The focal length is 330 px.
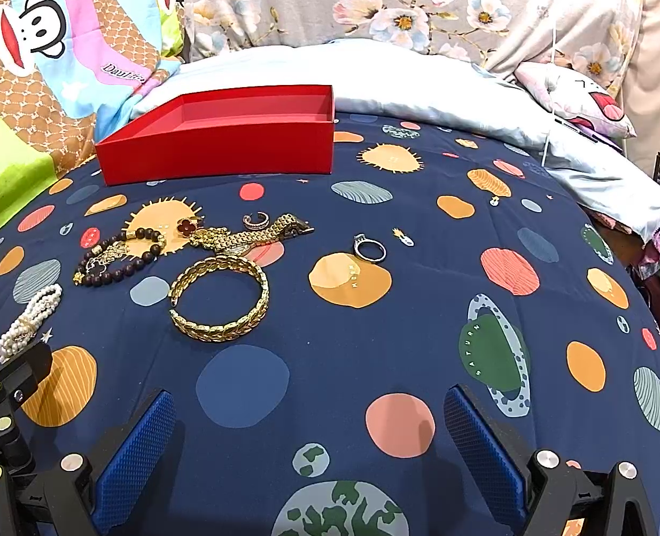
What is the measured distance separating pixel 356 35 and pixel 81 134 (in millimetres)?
1035

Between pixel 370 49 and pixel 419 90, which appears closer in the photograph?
pixel 419 90

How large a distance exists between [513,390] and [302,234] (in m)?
0.16

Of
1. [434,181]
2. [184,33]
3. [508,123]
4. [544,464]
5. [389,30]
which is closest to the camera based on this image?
[544,464]

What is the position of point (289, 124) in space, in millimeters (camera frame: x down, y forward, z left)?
(-122, 261, 33)

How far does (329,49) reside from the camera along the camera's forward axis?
1.01 metres

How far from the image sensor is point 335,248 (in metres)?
0.21

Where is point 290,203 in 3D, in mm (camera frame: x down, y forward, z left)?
(-50, 249, 30)

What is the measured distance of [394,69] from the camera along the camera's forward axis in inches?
32.46

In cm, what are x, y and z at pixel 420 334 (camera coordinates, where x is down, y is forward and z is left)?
(3.3, 16.2, -4.7)

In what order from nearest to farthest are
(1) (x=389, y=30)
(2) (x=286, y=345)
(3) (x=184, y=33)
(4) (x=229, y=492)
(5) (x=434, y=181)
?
(4) (x=229, y=492), (2) (x=286, y=345), (5) (x=434, y=181), (3) (x=184, y=33), (1) (x=389, y=30)

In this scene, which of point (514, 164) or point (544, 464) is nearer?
point (544, 464)

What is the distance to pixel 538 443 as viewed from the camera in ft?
0.38

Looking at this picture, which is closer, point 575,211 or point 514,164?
point 575,211

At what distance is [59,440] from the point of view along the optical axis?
0.10 meters

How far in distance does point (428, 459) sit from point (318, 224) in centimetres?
16.8

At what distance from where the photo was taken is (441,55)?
1024 millimetres

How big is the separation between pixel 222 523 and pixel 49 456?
91mm

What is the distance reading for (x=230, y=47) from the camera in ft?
3.49

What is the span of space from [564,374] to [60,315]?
0.30 metres

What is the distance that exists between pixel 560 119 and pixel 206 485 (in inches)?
42.72

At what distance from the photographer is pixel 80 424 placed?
10.8 cm

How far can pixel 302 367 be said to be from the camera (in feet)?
0.48
